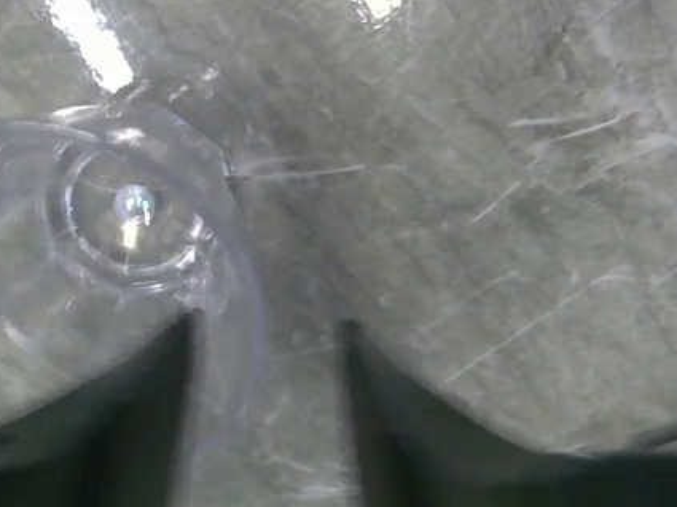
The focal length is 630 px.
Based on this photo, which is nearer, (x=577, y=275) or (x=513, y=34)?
(x=513, y=34)

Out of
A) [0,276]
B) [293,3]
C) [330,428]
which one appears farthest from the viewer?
[330,428]

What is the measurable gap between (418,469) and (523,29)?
0.166 meters

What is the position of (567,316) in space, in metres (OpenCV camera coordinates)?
(0.082, 0.023, 0.230)

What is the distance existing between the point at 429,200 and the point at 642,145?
0.071 m

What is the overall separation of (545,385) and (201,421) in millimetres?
130

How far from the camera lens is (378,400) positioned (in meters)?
0.094

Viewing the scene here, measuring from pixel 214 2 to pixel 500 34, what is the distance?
0.087 metres

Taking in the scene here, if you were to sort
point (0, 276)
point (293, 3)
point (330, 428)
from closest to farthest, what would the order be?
point (293, 3) < point (0, 276) < point (330, 428)

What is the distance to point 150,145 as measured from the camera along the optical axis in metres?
0.196

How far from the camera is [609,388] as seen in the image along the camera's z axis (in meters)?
0.242

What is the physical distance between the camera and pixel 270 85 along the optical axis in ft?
0.633

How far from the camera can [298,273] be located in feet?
0.707

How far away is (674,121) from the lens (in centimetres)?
20.8

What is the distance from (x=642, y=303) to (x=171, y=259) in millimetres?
168

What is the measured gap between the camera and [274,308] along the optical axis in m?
0.219

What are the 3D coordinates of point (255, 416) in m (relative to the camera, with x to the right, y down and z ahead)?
(-0.032, 0.062, 0.234)

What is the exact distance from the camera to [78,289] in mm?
211

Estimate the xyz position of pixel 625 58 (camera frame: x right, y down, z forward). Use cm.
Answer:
(8.9, -6.1, 20.0)

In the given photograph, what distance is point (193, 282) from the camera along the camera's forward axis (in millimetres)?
213

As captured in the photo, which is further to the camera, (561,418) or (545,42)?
(561,418)

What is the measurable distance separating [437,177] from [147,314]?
110mm
